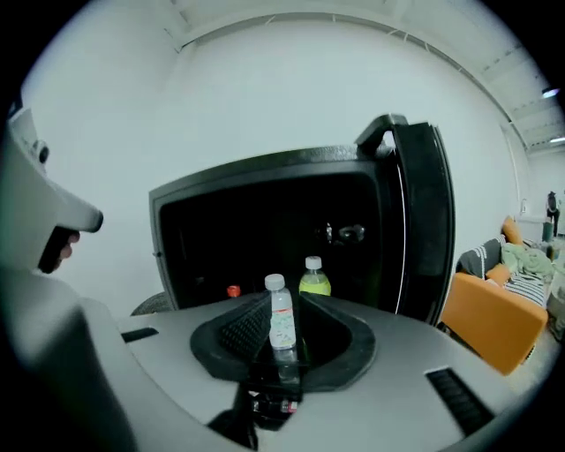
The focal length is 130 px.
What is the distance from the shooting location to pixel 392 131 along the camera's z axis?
91 millimetres

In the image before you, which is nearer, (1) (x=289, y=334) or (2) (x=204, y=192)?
(2) (x=204, y=192)

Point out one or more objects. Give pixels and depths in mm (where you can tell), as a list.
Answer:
- green bottle (315, 282): 235 mm
- clear bottle (281, 319)

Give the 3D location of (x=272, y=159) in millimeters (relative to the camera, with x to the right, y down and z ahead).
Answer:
(-13, -74, 139)

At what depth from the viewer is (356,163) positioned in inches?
5.02

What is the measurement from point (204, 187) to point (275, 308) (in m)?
0.249

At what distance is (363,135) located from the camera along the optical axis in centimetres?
11.7

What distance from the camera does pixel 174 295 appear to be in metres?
0.180

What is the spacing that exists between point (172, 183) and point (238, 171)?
116mm

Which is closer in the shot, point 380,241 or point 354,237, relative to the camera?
point 380,241

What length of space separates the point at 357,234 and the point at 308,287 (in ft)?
0.449

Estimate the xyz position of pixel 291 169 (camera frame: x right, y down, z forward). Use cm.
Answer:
(0.8, -6.0, 13.7)

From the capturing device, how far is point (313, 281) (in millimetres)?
237

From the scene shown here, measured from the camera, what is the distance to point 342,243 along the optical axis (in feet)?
0.594

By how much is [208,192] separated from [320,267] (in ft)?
0.724

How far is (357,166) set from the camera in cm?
12.8

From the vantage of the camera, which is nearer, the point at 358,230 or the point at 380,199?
the point at 380,199

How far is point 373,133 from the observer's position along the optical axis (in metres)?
0.103
